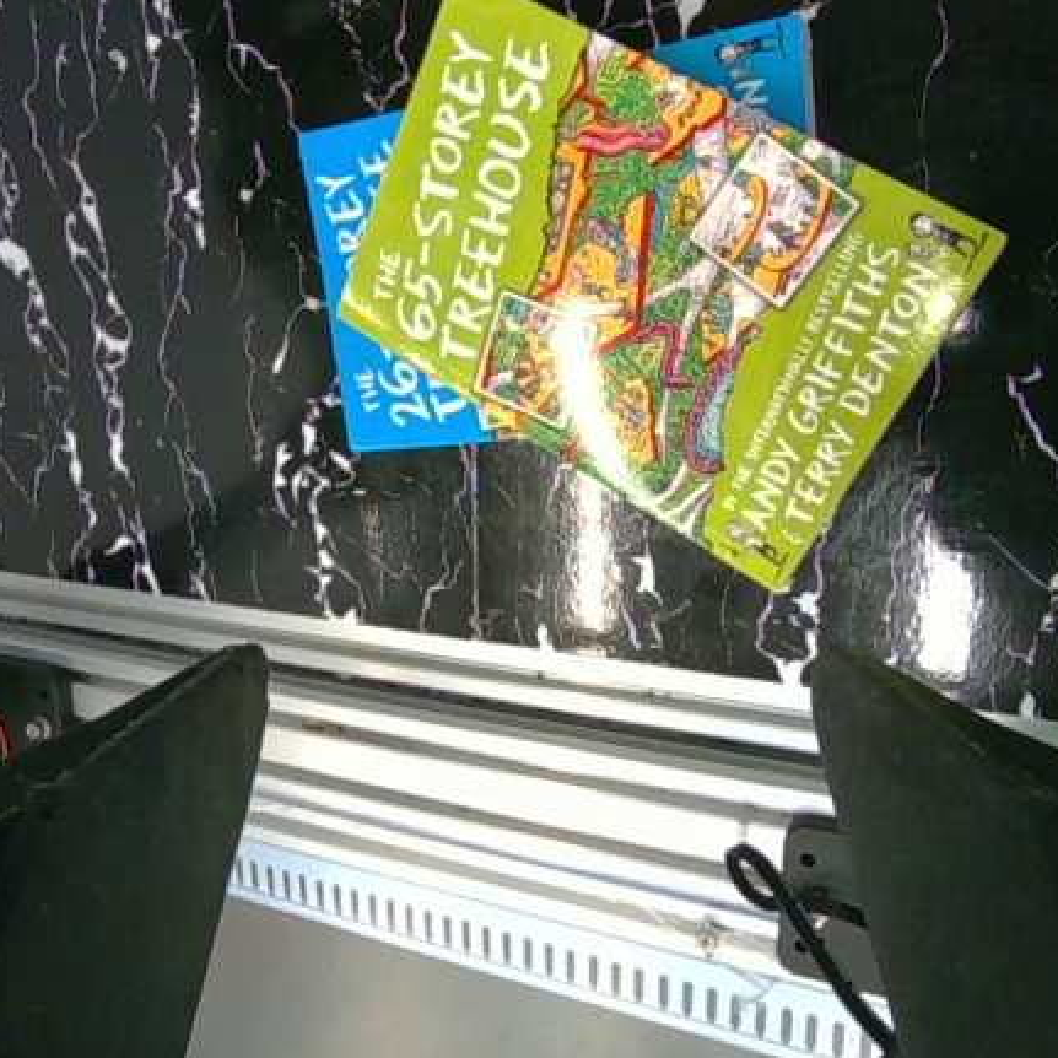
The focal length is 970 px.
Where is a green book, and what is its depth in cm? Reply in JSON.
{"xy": [698, 303], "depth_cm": 31.2}
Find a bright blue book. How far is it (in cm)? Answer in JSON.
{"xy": [759, 62], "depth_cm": 31.0}
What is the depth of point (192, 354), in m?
0.460
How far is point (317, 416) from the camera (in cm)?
43.8
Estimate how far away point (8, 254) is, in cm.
49.5
